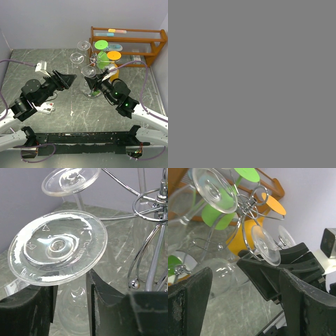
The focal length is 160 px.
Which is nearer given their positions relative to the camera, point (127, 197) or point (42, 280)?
point (42, 280)

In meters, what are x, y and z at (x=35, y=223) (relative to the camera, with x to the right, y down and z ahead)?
(-0.038, -0.022, 0.123)

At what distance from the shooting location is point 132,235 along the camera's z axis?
1.921 feet

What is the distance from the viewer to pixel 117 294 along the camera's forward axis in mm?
84

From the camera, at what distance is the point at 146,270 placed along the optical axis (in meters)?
0.467

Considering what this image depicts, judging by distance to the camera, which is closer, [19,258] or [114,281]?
[19,258]

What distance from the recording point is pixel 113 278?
1.563ft

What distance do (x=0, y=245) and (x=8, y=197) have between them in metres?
0.217

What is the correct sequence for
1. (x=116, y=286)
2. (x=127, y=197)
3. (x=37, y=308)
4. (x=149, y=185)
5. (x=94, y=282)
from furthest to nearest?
1. (x=127, y=197)
2. (x=149, y=185)
3. (x=116, y=286)
4. (x=94, y=282)
5. (x=37, y=308)

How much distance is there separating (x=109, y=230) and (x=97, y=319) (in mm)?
576

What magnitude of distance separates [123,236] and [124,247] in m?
0.055

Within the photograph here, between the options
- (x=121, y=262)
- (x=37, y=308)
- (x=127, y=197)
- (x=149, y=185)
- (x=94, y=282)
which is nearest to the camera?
(x=37, y=308)

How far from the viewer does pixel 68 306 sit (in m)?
0.449

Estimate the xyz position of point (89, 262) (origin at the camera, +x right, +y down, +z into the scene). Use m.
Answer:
(0.003, 0.006, 0.091)

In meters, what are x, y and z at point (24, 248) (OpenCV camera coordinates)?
(-0.041, -0.002, 0.108)

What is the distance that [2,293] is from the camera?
541 millimetres

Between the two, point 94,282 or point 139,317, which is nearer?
point 139,317

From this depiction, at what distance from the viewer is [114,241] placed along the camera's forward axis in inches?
23.08

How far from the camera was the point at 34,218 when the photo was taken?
81.1 centimetres

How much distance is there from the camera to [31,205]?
774 millimetres

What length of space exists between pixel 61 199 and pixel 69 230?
856 mm

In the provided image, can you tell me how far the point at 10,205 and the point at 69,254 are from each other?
2.319 feet
